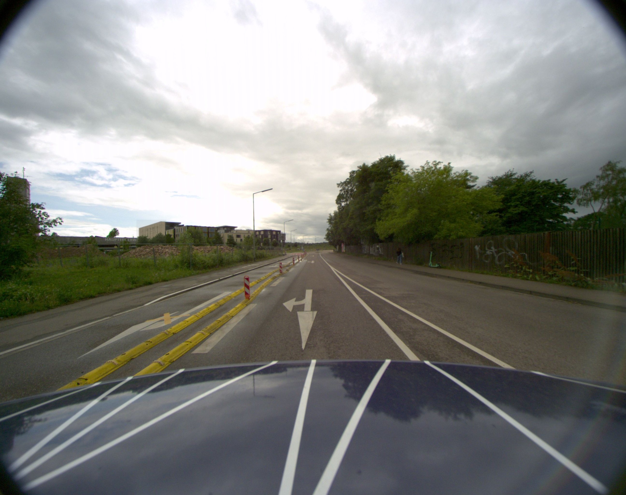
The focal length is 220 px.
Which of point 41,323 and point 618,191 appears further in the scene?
point 618,191

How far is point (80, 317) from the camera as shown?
5767 millimetres

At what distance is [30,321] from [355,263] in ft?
69.4

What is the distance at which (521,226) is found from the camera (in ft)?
155

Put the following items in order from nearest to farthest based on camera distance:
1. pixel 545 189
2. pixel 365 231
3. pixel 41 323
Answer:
pixel 41 323 < pixel 365 231 < pixel 545 189

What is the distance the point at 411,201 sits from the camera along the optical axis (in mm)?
16650

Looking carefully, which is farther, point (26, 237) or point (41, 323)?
point (26, 237)

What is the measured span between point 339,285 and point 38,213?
51.3 feet

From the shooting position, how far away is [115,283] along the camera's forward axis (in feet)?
31.5

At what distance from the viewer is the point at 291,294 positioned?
26.8ft

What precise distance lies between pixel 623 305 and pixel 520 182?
2475 inches

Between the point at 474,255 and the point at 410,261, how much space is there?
5.72m

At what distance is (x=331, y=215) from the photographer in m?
66.8

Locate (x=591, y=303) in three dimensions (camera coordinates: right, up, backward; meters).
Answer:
(7.79, -1.51, -6.18)

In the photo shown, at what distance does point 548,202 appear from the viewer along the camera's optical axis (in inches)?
1815

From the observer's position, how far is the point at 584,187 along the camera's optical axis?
50828mm

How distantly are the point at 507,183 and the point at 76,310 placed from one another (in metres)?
72.1

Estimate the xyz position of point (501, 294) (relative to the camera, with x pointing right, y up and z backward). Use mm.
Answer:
(6828, -1636, -8029)

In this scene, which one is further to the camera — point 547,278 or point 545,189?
point 545,189

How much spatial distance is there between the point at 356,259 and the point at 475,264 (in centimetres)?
1674

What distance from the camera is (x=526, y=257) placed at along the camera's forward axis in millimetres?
9988

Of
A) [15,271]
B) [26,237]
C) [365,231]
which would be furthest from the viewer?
[365,231]

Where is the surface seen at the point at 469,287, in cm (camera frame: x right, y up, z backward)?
(663, -162, -939)
